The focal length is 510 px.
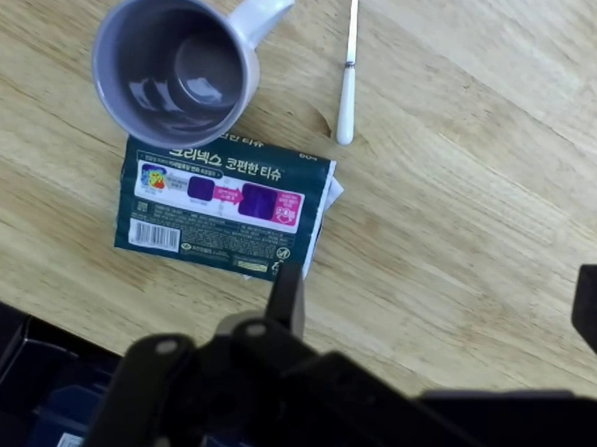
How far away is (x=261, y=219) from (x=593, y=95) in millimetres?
291

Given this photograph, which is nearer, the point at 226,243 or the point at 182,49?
the point at 182,49

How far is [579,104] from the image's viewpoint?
39.8 cm

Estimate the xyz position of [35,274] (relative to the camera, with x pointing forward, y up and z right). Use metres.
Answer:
(0.469, -0.045, -0.230)

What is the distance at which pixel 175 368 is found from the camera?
10.4 centimetres

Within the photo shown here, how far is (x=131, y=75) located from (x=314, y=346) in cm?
28.6

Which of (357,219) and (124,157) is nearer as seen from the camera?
(124,157)

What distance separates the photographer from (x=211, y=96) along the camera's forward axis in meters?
0.405

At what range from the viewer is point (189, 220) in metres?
0.412

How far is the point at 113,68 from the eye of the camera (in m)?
0.308

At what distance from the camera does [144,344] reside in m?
0.111

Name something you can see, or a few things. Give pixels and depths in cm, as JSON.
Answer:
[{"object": "wooden table", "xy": [454, 144], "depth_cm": 41.4}, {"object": "cup", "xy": [173, 69], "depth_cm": 39.5}, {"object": "dark green tissue pack", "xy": [217, 206], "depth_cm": 40.7}, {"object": "spoon", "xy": [347, 103], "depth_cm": 40.3}]

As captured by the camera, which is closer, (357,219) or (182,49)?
(182,49)

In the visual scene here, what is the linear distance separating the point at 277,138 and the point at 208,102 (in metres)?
0.061

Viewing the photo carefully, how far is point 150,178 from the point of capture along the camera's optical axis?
40.6cm

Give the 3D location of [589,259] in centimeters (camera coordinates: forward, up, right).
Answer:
(43.9, -3.3, 26.5)

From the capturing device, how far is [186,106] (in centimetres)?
39.4

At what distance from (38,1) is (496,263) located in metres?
0.426
